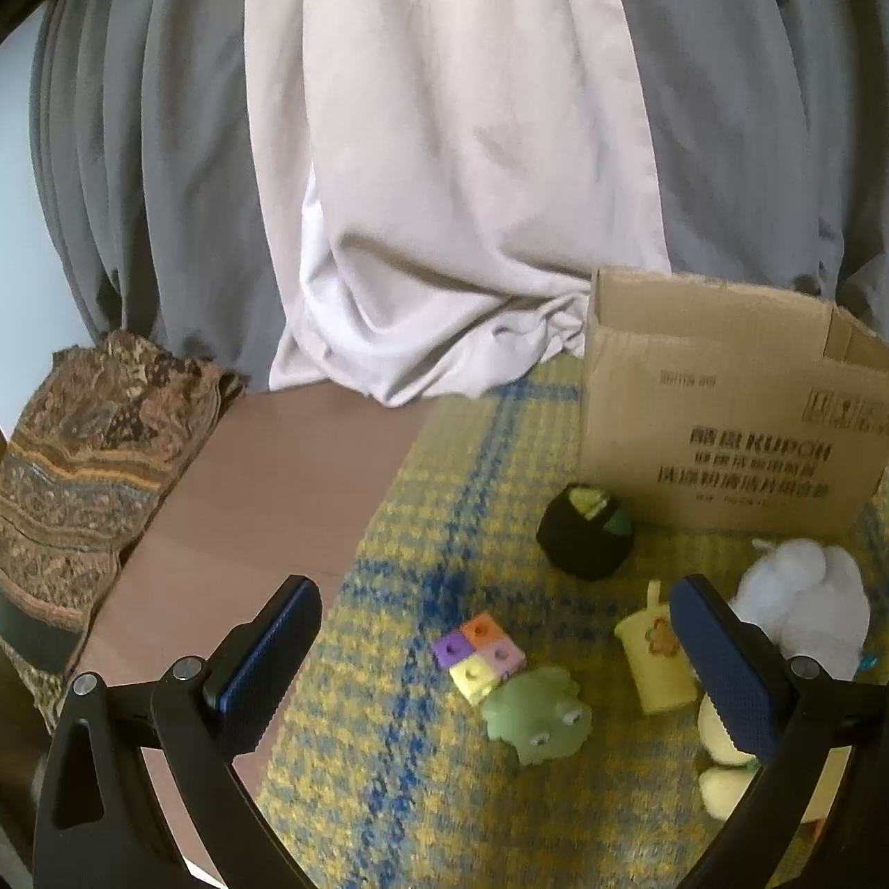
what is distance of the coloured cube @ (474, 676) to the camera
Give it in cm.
The depth is 21.7 cm.

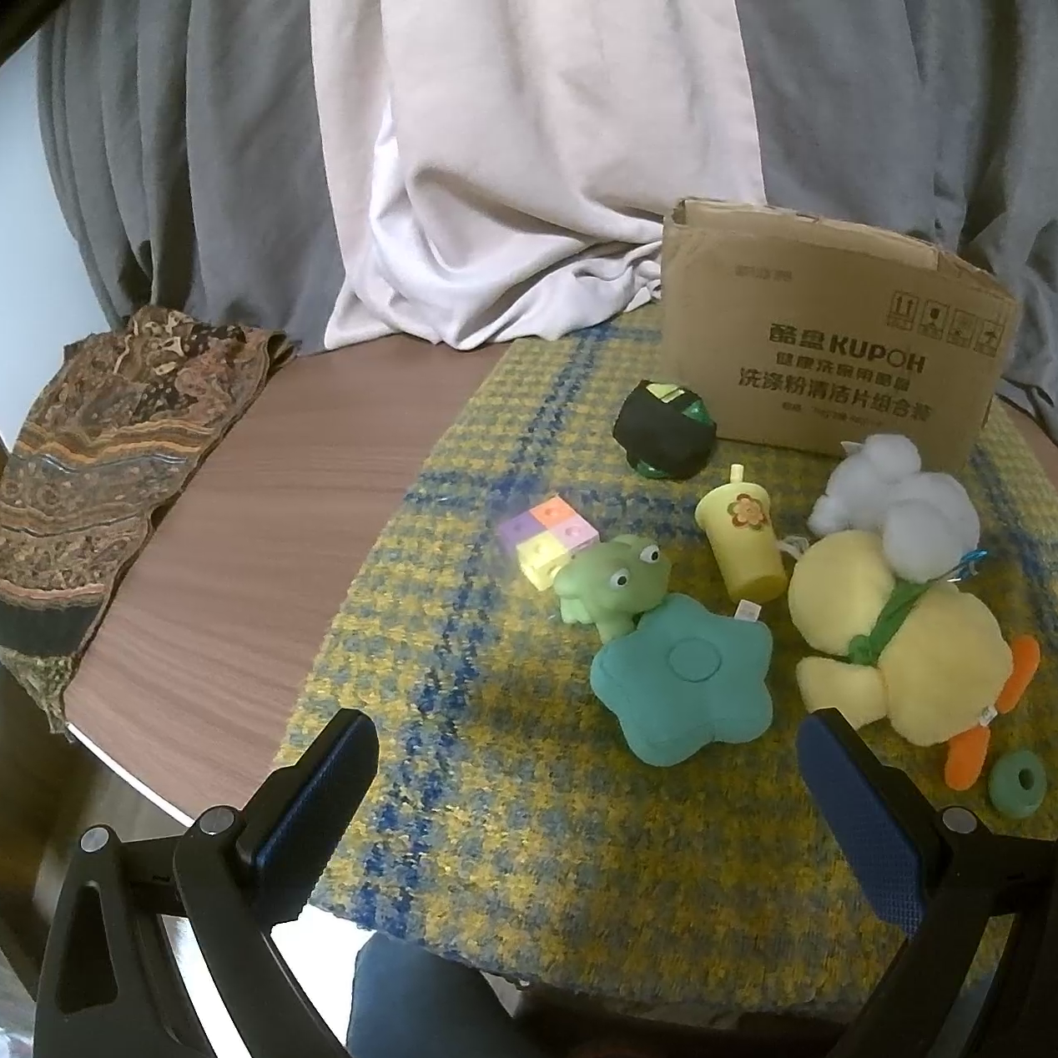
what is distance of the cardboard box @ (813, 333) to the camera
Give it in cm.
The depth is 27.0 cm.

